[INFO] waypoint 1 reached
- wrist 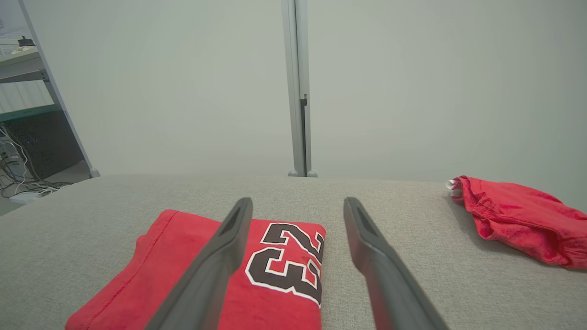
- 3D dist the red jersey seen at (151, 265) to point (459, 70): 0.79 m.
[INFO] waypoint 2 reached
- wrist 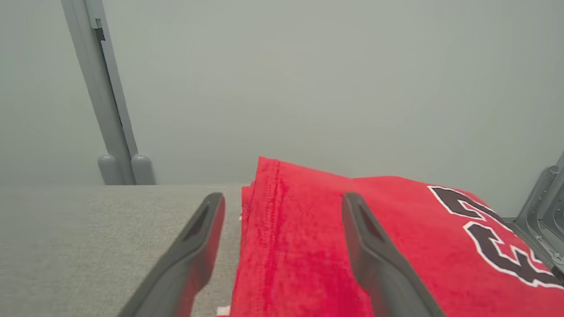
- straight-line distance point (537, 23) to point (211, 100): 0.64 m.
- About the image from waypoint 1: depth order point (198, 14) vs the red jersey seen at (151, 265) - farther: Point (198, 14).
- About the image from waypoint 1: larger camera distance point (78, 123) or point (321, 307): Point (78, 123).
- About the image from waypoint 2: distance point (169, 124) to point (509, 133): 0.75 m.
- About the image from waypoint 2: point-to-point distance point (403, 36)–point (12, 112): 0.77 m.
